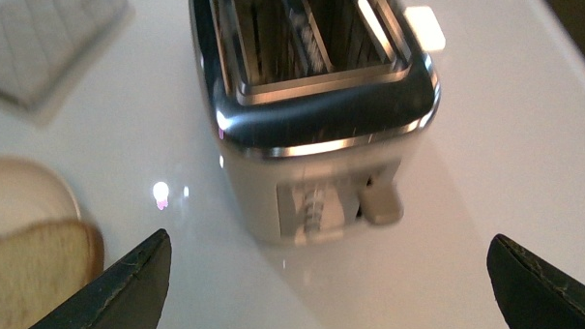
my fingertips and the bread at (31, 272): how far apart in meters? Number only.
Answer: 0.320
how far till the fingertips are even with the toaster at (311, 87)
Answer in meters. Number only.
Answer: 0.155
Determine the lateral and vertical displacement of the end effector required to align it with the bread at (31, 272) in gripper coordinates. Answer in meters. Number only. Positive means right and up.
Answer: [-0.227, -0.168]
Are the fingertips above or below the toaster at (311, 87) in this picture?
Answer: below
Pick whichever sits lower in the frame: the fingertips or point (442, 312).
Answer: point (442, 312)
